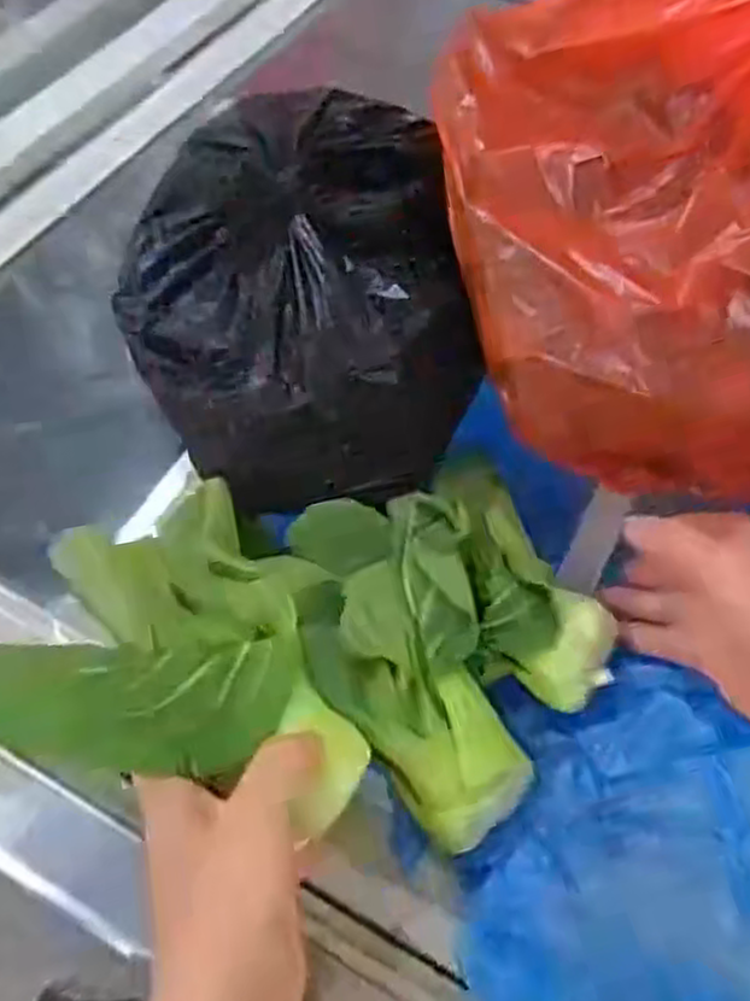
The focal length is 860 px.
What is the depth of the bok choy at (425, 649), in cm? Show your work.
Edges: (347, 500), (463, 852)
Physical size ≈ 17.5 cm
Size in pixels = √((463 − 347)² + (852 − 500)²) = 371 px
Distance = focal length × physical size ÷ size in pixels = 860 × 17.5 ÷ 371 = 40.6 cm
